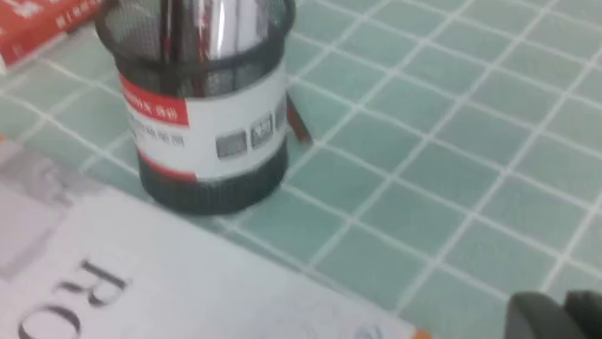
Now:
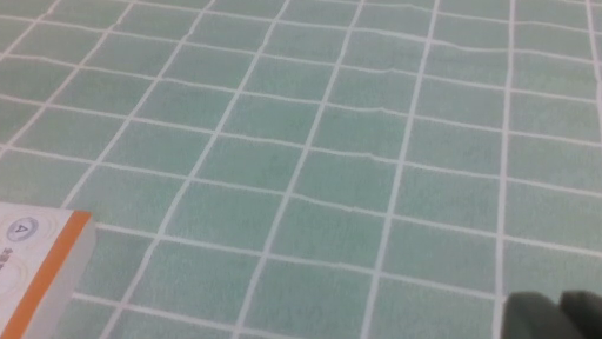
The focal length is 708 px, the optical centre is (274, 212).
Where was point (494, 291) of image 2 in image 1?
out of view
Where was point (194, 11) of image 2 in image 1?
[556, 91]
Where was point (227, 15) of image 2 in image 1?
[592, 104]
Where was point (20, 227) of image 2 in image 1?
[367, 336]
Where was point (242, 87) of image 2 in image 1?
[600, 205]
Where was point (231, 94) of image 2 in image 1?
[585, 211]
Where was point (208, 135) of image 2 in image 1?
[554, 259]
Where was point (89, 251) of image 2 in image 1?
out of view
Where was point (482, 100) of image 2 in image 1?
out of view
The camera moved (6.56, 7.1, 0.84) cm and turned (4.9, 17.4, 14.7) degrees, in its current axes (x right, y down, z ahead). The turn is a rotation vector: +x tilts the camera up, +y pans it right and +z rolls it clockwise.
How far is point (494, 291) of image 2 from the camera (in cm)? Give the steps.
Same point in image 1: out of view, so can't triangulate
Estimated depth ≈ 28.2 cm
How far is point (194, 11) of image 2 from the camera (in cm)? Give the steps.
Same point in image 1: (556, 91)
Lens distortion: small
Corrected for the turn = (556, 91) rotated by (-4.9, -17.4, -14.7) degrees = (299, 122)
Shift in y = 122 - 11 = 111 px
Pixels from centre = 122 - 212 = -90 px
Depth = (focal length × move down - pixels from centre × move ahead) / shift = (708 × 7.1 - (-90) × 0.84) / 111 = (5026.8 - (-75.6)) / 111 = 5102.4 / 111 = 46.0 cm
